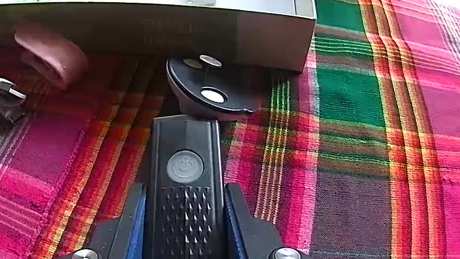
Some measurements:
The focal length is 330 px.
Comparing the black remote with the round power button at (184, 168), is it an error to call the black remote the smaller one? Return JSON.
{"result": "yes"}
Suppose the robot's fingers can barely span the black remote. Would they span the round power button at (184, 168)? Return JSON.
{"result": "yes"}
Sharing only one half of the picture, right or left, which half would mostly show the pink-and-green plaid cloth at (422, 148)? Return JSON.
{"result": "right"}
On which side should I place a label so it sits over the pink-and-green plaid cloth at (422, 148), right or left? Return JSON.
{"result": "right"}
